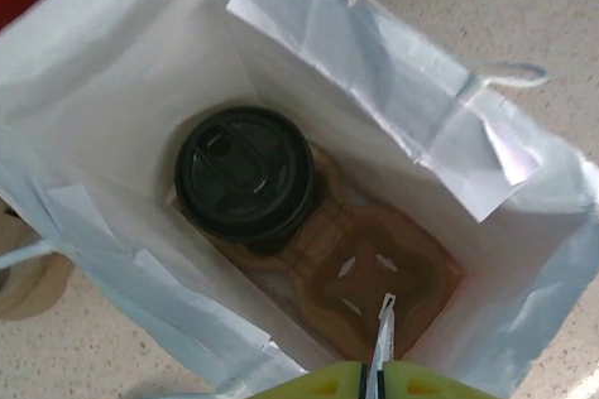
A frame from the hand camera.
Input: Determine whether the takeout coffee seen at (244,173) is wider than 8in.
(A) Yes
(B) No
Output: B
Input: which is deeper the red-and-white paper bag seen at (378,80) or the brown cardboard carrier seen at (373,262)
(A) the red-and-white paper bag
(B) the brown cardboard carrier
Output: B
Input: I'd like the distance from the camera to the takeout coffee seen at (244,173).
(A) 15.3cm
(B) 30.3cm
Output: B
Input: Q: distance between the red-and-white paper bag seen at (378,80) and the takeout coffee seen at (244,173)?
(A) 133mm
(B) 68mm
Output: A
